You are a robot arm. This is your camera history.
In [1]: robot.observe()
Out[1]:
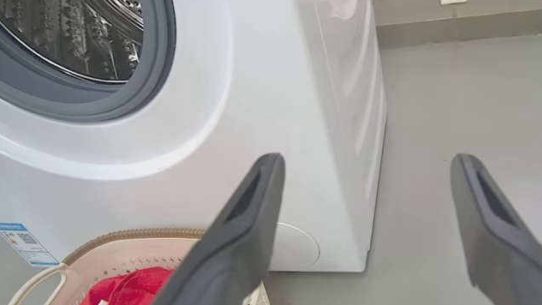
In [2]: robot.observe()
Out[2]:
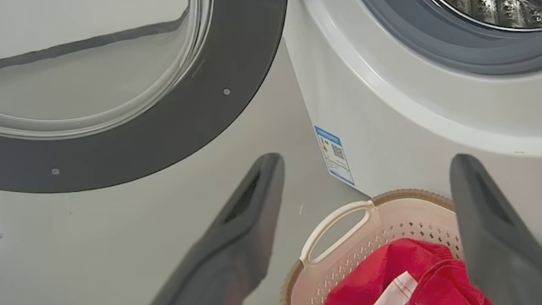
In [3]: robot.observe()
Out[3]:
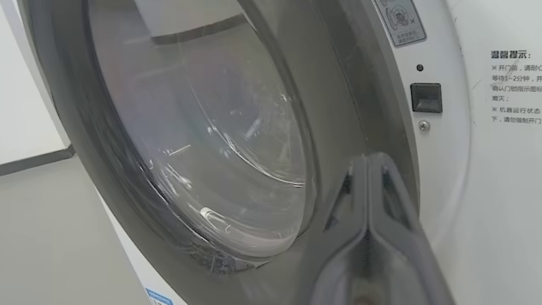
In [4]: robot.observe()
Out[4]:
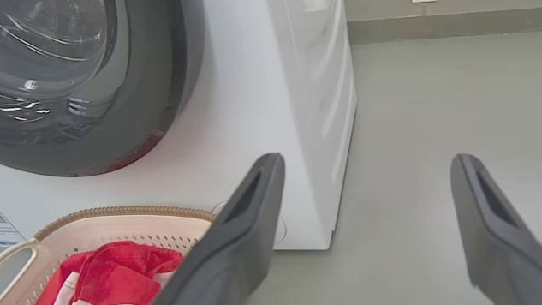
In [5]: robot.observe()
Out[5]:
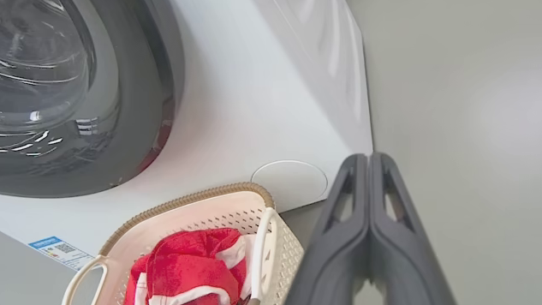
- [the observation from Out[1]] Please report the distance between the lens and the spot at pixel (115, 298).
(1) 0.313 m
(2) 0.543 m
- 2
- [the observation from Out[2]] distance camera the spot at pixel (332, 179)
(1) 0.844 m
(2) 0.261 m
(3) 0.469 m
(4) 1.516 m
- 1
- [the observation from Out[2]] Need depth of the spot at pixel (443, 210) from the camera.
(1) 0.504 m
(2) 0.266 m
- 1
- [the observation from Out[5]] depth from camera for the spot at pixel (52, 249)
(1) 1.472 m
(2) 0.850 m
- 2
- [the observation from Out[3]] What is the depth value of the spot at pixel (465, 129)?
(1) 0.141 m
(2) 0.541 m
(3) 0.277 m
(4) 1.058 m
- 3
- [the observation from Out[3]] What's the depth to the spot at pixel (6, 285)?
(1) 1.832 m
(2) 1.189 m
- 2
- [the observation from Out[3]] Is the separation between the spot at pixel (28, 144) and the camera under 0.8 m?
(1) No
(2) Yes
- 1
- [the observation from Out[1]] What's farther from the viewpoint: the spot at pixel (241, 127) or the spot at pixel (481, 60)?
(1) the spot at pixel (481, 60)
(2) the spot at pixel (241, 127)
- 1
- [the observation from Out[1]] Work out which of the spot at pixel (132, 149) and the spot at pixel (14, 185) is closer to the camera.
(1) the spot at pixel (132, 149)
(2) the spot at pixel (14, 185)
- 1
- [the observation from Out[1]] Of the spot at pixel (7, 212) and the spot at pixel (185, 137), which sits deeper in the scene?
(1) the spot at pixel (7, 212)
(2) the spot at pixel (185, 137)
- 1
